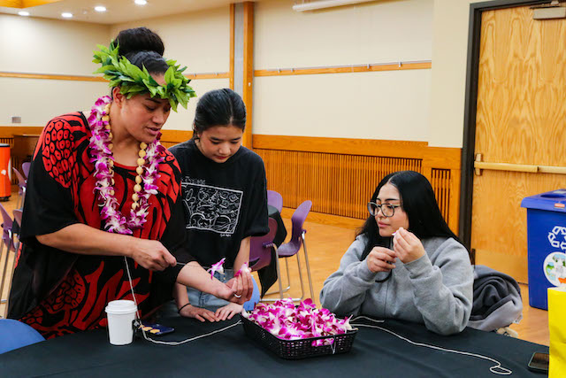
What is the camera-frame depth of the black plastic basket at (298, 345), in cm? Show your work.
Edge pixels: (243, 330), (354, 341)
Actual size across the line of sight ≈ 31.7 cm
Apparent size = sqrt((354 - 243)^2 + (341 - 330)^2) = 112 px
Focal length ≈ 620 px
Distance = focal length * actual size / apparent size = 620 * 31.7 / 112 = 175.5 cm
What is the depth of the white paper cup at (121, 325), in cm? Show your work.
Edge pixels: (121, 300), (121, 345)
Actual size across the line of sight ≈ 13.3 cm
Apparent size = 345 - 300 = 45 px
Distance = focal length * actual size / apparent size = 620 * 13.3 / 45 = 183.2 cm
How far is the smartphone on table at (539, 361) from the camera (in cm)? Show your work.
Edge pixels: (527, 365), (549, 365)
Actual size across the line of sight ≈ 6.0 cm
Apparent size = 549 - 527 = 22 px
Distance = focal length * actual size / apparent size = 620 * 6.0 / 22 = 169.1 cm
